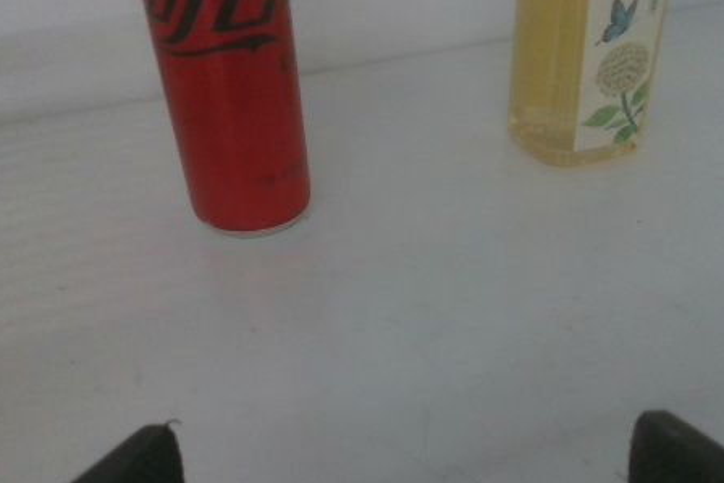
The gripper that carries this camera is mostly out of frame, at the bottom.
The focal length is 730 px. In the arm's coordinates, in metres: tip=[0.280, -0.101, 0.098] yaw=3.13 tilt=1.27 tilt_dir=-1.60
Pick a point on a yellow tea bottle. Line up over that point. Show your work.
Yellow tea bottle: at (584, 36)
Going straight down, the gripper lands: below the image
Offset right in the image ~ 0.092 m
Offset up in the image ~ 0.251 m
Image right, in the arm's axes = (cos(yaw), sin(yaw)) = (cos(3.13), sin(3.13)) = (-1.000, 0.012)
Image up, in the arm's axes = (-sin(yaw), cos(yaw)) = (-0.012, -1.000)
Move = offset right * image right + offset up * image up = 0.092 * (-1.000, 0.012) + 0.251 * (-0.012, -1.000) = (-0.095, -0.250) m
New position = tip + move = (0.280, -0.101) + (-0.095, -0.250) = (0.185, -0.351) m
Distance to move = sqrt((-0.095)**2 + (-0.250)**2) = 0.267 m
Already lined up (within 0.02 m)? 0.267 >= 0.02, so no
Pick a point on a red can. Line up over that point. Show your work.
Red can: at (222, 36)
Going straight down, the gripper lands: below the image
Offset right in the image ~ -0.057 m
Offset up in the image ~ 0.190 m
Image right, in the arm's axes = (cos(yaw), sin(yaw)) = (cos(3.13), sin(3.13)) = (-1.000, 0.012)
Image up, in the arm's axes = (-sin(yaw), cos(yaw)) = (-0.012, -1.000)
Move = offset right * image right + offset up * image up = -0.057 * (-1.000, 0.012) + 0.190 * (-0.012, -1.000) = (0.055, -0.191) m
New position = tip + move = (0.280, -0.101) + (0.055, -0.191) = (0.335, -0.292) m
Distance to move = sqrt(0.055**2 + (-0.191)**2) = 0.199 m
Already lined up (within 0.02 m)? 0.199 >= 0.02, so no
